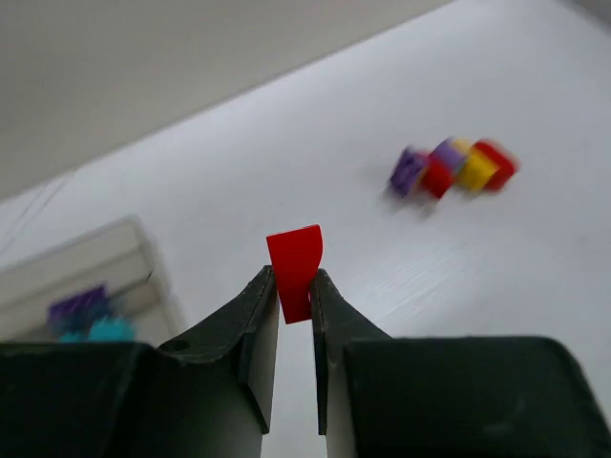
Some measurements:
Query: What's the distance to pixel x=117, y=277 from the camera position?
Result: 43.8 cm.
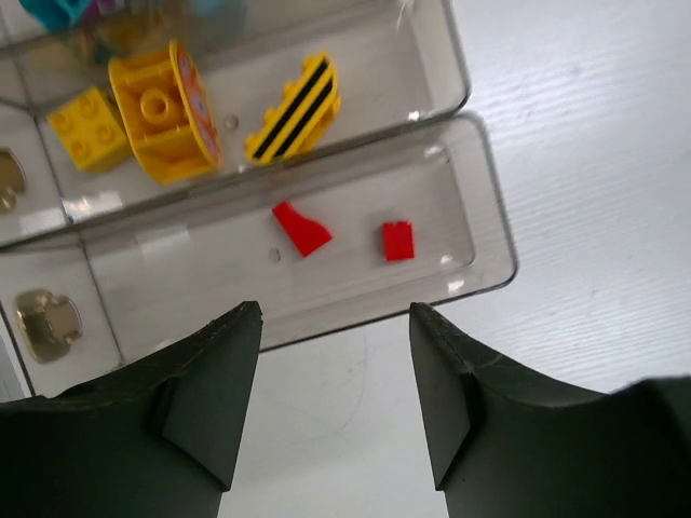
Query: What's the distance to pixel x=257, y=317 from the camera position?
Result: 14.8 cm.
